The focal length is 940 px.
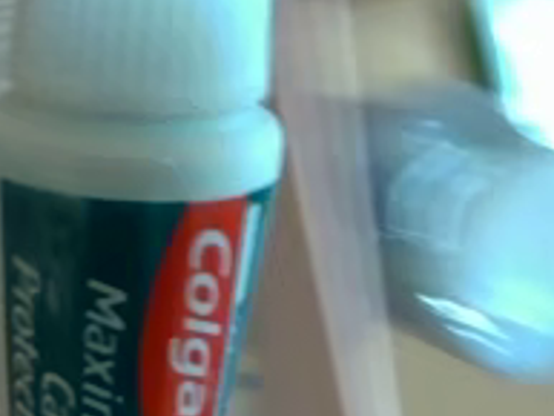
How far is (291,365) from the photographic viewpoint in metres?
0.291

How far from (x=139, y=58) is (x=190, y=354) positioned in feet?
0.061

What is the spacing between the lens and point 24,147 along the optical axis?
0.182ft

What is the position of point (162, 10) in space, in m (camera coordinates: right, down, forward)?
(-0.007, -0.012, 0.056)

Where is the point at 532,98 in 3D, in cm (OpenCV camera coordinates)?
(8.1, -3.5, 33.2)

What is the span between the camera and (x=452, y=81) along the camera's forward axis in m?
0.352

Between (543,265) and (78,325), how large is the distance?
18.2 centimetres

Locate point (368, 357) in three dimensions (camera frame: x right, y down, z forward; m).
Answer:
(0.022, 0.038, 0.245)

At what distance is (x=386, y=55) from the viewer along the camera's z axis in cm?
34.3

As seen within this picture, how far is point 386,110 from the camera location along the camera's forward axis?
24.8 cm

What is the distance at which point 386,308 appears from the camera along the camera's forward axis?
0.247 metres

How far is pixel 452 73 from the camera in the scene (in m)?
0.352

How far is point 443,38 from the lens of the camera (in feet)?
1.147

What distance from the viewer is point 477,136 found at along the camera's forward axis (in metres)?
0.240
